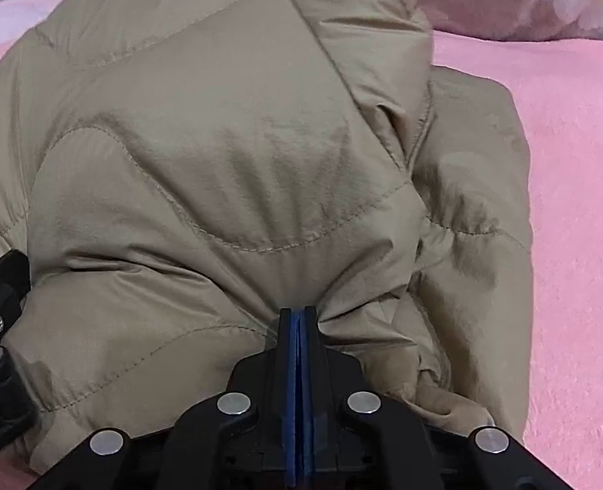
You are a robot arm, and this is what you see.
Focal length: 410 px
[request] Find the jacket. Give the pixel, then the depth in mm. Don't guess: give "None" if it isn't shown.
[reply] (232, 149), 107 millimetres
